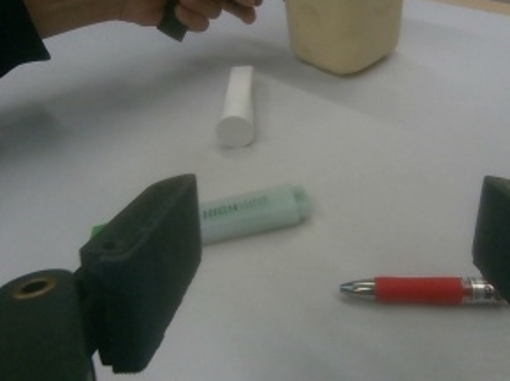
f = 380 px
Q: From where the camera stands, is the white cylinder at column 236, row 129 or the highlighter closer?
A: the highlighter
Q: Does the white cylinder at column 236, row 129 have a width larger than 0.04 meters?
A: no
Q: Measure the straight-line distance from the white cylinder at column 236, row 129 to the highlighter at column 252, row 213.
A: 0.081 meters
